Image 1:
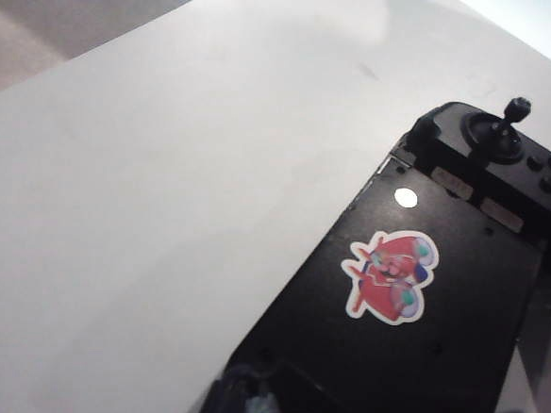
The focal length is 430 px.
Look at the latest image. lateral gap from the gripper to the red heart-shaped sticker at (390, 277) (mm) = right by 45
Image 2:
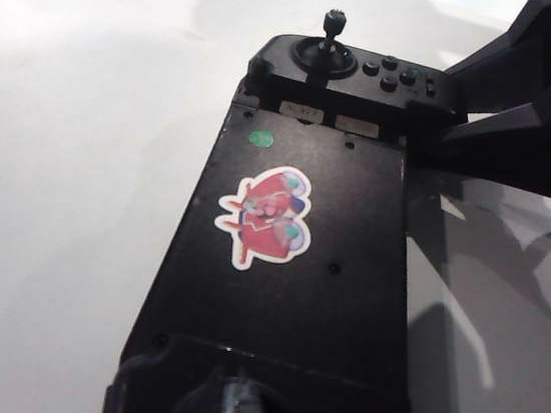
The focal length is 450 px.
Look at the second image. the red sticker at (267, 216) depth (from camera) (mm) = 160
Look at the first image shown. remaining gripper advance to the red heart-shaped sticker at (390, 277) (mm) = 64
